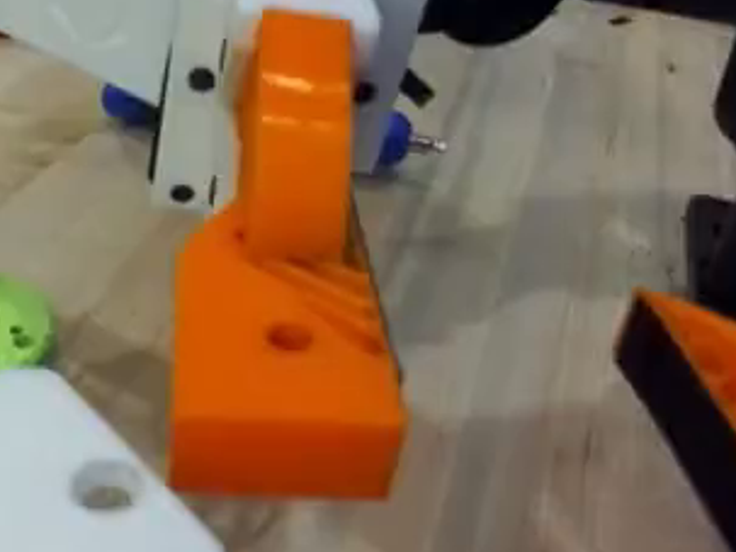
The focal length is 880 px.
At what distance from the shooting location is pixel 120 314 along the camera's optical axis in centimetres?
43.0

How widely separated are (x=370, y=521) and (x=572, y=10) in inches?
27.02

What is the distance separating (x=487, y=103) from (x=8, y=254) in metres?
0.40

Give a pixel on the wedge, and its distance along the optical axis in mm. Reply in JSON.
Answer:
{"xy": [285, 351], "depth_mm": 157}

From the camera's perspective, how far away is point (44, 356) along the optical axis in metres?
0.38

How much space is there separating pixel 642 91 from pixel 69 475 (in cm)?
71.6

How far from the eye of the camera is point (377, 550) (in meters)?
0.35

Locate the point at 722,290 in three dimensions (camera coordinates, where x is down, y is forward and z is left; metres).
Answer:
(0.007, 0.501, -0.182)

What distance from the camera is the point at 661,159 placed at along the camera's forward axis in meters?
0.67

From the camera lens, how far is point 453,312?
479 millimetres

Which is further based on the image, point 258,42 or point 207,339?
point 258,42

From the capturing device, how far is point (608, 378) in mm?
457

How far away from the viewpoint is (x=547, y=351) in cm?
46.6

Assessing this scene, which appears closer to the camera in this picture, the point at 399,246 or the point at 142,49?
the point at 142,49

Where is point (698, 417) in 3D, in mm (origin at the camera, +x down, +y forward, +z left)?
(27, 186, -63)

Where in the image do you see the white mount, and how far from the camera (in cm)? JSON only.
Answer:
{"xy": [83, 519], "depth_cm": 12.0}

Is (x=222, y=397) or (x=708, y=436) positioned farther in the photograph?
(x=708, y=436)

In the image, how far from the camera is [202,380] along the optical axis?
0.14 meters

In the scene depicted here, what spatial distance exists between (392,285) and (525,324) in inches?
2.81
